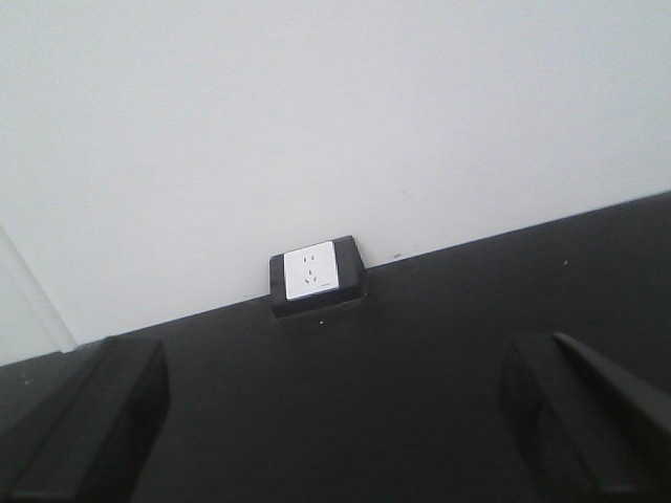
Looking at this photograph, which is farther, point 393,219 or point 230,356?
point 393,219

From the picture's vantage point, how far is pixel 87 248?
2.825 ft

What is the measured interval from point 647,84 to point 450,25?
0.269 metres

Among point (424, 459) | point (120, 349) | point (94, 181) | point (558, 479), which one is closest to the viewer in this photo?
point (558, 479)

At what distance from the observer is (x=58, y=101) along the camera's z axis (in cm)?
75.8

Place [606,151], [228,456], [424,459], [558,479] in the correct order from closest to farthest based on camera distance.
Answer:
[558,479], [424,459], [228,456], [606,151]

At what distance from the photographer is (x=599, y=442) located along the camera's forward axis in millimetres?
78

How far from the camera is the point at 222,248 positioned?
2.758 feet

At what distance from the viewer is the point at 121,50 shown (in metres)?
0.721

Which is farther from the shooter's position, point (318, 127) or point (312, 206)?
point (312, 206)

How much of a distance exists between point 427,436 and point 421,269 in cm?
31.5

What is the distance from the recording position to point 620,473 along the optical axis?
2.86 inches

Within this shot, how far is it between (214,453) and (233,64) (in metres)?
0.497

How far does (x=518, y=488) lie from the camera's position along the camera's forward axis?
0.413 m

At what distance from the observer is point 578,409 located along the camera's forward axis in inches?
3.36

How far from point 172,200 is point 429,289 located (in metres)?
0.417

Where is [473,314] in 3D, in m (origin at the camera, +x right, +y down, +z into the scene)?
(0.169, 0.099, 0.633)

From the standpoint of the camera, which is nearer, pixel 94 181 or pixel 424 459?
pixel 424 459

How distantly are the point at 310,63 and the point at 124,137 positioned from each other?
0.302 metres

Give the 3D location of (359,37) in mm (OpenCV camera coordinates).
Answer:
(32, -260, 686)

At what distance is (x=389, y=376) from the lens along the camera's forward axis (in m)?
0.586

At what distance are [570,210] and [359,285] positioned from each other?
1.079ft

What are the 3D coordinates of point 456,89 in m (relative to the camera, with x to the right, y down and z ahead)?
(0.165, -0.196, 0.704)
